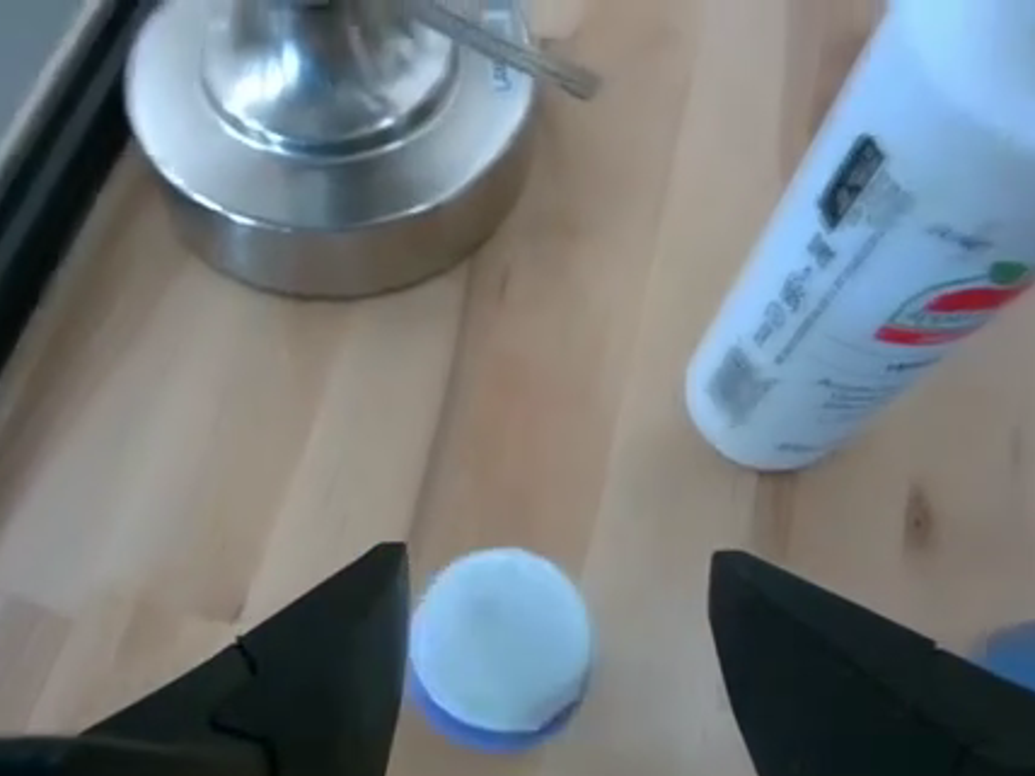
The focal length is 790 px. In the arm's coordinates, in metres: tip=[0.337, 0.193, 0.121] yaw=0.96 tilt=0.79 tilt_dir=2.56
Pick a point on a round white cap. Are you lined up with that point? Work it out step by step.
Round white cap: pixel (501, 639)
Going straight down, the gripper lands at: (560, 596)
Gap right in the picture ≈ -0.009 m
Gap up in the picture ≈ -0.006 m
Picture right, in the arm's axes = (cos(yaw), sin(yaw)) = (cos(0.96), sin(0.96)) = (0.574, 0.819)
Picture up, in the arm's axes = (-sin(yaw), cos(yaw)) = (-0.819, 0.574)
Move = gap right × picture right + gap up × picture up = -0.009 × (0.574, 0.819) + (-0.006) × (-0.819, 0.574) = (0.000, -0.011) m
New position = tip + move = (0.337, 0.193) + (0.000, -0.011) = (0.337, 0.182) m
Distance to move = √(0.000² + (-0.011)²) = 0.011 m
Lined up (within 0.02 m)? 0.011 < 0.02, so yes
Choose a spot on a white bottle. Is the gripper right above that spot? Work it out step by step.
White bottle: pixel (944, 218)
Going straight down, the gripper lands at: (560, 596)
Gap right in the picture ≈ 0.062 m
Gap up in the picture ≈ 0.054 m
Picture right, in the arm's axes = (cos(yaw), sin(yaw)) = (cos(0.96), sin(0.96)) = (0.574, 0.819)
Picture up, in the arm's axes = (-sin(yaw), cos(yaw)) = (-0.819, 0.574)
Move = gap right × picture right + gap up × picture up = 0.062 × (0.574, 0.819) + 0.054 × (-0.819, 0.574) = (-0.009, 0.082) m
New position = tip + move = (0.337, 0.193) + (-0.009, 0.082) = (0.328, 0.275) m
Distance to move = √((-0.009)² + 0.082²) = 0.082 m
Lined up (within 0.02 m)? 0.082 ≥ 0.02, so no
